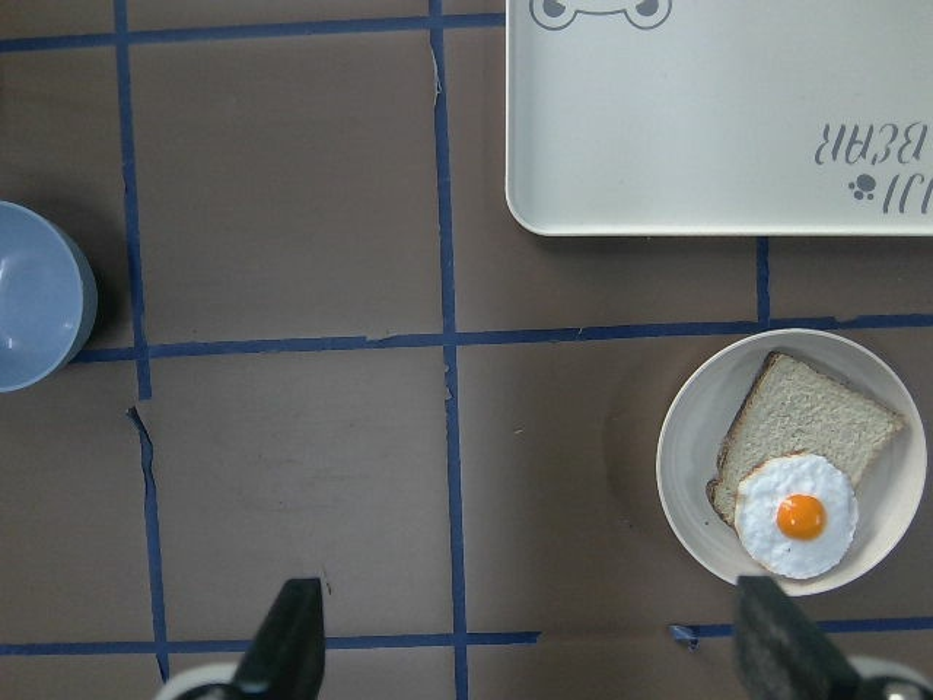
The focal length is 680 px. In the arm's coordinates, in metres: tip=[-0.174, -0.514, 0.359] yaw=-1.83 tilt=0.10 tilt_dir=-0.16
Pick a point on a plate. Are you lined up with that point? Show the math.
Plate: at (693, 452)
Where the gripper would land: (495, 419)
Offset right in the image ≈ 0.149 m
Offset up in the image ≈ -0.028 m
Image right, in the arm's axes = (cos(yaw), sin(yaw)) = (cos(-1.83), sin(-1.83)) = (-0.256, -0.967)
Image up, in the arm's axes = (-sin(yaw), cos(yaw)) = (0.967, -0.256)
Move = offset right × image right + offset up × image up = 0.149 × (-0.256, -0.967) + (-0.028) × (0.967, -0.256) = (-0.065, -0.137) m
Target = tip + move = (-0.174, -0.514) + (-0.065, -0.137) = (-0.239, -0.651) m
Length of the move = √((-0.065)² + (-0.137)²) = 0.152 m
Lined up (within 0.02 m)? 0.152 ≥ 0.02, so no
